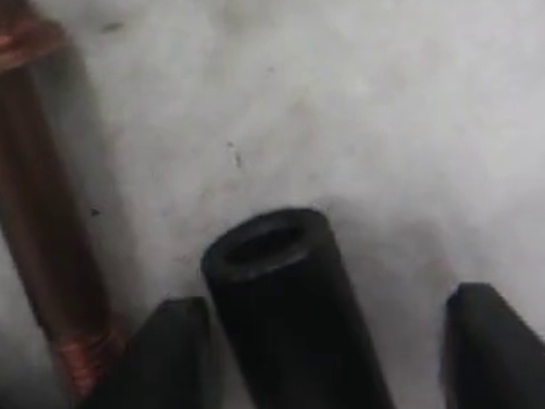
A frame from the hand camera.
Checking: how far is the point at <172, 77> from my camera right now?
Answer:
about 11.1cm
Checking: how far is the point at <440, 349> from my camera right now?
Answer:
about 12.8cm
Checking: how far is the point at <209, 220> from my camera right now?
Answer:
about 11.9cm
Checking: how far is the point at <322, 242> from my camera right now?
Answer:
about 10.7cm
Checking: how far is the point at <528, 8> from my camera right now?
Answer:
about 10.9cm
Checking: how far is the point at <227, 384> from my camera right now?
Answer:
about 12.9cm
